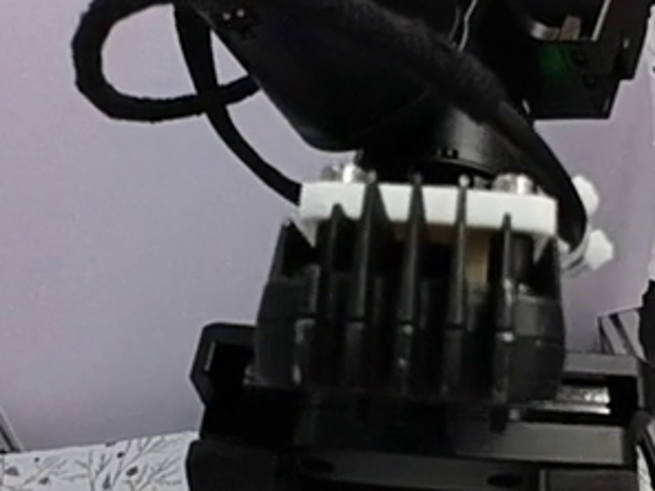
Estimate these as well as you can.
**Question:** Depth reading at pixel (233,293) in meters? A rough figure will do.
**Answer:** 0.77 m

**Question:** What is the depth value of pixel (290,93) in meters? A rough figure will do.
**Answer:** 0.18 m

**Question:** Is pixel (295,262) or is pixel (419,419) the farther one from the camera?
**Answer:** pixel (419,419)

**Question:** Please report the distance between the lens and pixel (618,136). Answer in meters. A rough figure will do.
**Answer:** 0.66 m

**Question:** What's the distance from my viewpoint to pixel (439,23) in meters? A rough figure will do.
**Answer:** 0.18 m

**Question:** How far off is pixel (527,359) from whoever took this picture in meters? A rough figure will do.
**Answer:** 0.08 m

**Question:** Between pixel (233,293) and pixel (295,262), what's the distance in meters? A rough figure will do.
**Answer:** 0.69 m

